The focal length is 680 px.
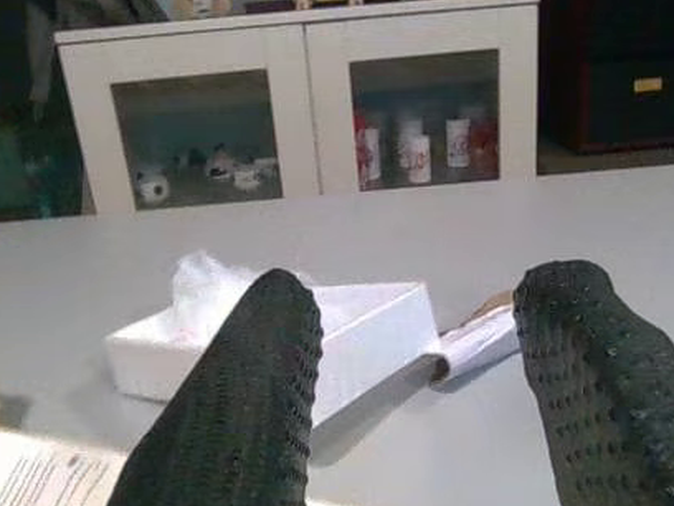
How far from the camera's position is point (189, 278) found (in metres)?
0.37

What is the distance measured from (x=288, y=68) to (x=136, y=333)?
734 millimetres

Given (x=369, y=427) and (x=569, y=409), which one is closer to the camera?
(x=569, y=409)

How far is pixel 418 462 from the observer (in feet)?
0.92

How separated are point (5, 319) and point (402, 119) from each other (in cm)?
77.8

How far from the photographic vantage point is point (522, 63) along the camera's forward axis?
1030 millimetres

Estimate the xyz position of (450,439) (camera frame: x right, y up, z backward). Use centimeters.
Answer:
(5.0, -8.1, -29.2)

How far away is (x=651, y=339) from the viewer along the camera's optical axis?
7.1 centimetres

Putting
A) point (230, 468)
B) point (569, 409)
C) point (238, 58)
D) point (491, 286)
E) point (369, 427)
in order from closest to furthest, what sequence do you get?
point (230, 468) → point (569, 409) → point (369, 427) → point (491, 286) → point (238, 58)

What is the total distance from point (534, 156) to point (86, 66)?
71.1cm

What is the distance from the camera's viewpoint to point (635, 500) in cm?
6.4

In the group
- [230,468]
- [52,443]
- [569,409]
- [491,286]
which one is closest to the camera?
[230,468]

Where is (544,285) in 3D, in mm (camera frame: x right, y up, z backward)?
(29, -4, -92)

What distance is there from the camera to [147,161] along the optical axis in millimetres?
1083

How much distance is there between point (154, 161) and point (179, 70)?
0.16m

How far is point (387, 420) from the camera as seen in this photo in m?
0.31

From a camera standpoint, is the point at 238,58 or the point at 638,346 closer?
the point at 638,346

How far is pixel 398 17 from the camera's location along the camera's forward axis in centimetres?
100.0

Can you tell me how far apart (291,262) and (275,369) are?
44.5 cm

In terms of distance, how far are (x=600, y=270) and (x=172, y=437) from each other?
0.06 m

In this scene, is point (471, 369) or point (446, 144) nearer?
point (471, 369)

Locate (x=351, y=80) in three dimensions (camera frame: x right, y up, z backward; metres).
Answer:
(0.022, 0.270, -1.035)

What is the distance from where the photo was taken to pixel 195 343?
13.58 inches
